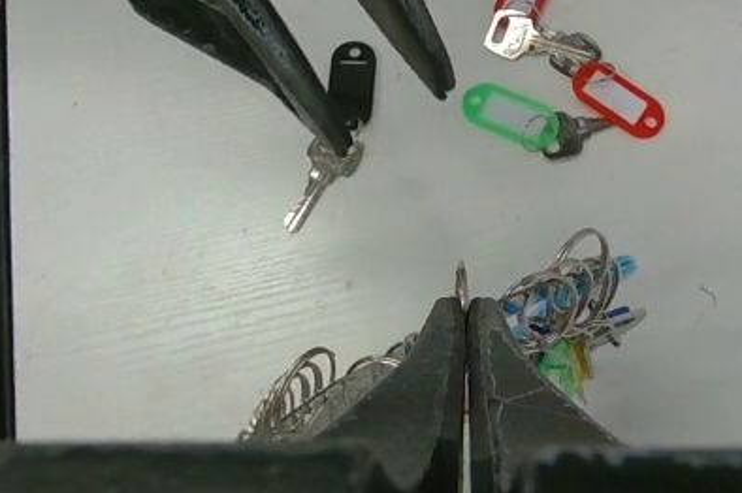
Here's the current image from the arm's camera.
Operator: If the green tagged key at [501, 111] slid sideways at a constant speed, which way, right or left, would get it out of the photo sooner?
Robot: Right.
Operator: To get the green tagged key at [501, 111] more centred, should the arm rotate the camera a bit left?
Robot: No.
